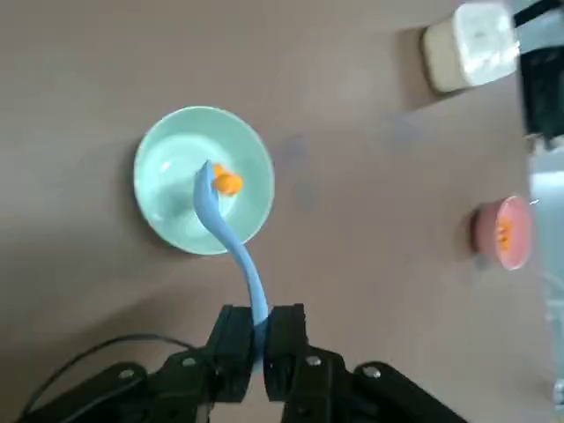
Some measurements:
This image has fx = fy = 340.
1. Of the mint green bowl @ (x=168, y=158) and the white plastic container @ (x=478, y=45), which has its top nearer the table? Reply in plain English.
It's the mint green bowl.
